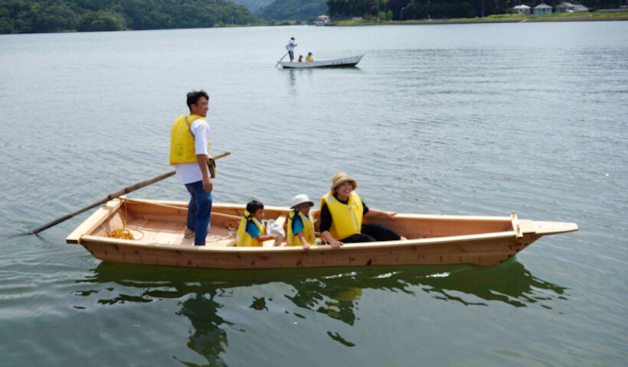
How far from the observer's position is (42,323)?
6.44m

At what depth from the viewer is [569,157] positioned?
41.2ft

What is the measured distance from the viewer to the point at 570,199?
10008mm

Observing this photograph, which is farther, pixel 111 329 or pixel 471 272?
pixel 471 272

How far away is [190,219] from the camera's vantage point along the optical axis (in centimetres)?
802

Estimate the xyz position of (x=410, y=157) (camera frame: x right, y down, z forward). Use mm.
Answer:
(2374, -629, 13133)

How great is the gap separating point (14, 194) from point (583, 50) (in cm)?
4035

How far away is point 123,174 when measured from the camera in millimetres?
12391

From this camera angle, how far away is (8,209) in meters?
10.1

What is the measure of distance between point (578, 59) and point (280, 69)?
19842 mm

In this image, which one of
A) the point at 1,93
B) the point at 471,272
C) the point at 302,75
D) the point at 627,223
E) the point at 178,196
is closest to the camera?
the point at 471,272

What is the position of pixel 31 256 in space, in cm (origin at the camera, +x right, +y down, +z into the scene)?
(-431, 112, 820)

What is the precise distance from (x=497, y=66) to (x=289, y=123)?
20.2 metres

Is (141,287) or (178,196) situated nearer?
(141,287)

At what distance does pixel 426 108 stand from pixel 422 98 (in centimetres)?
251

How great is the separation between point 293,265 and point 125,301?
7.41 ft

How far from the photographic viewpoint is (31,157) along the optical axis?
1391 cm

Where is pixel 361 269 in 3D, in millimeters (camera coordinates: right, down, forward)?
(666, 1217, 7574)

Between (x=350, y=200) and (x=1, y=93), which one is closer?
(x=350, y=200)

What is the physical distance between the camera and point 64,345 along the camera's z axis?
6.02m

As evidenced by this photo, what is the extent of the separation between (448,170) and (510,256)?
4.94 meters

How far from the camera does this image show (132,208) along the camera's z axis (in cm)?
878

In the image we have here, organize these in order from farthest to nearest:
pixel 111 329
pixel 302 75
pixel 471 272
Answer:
pixel 302 75 > pixel 471 272 > pixel 111 329
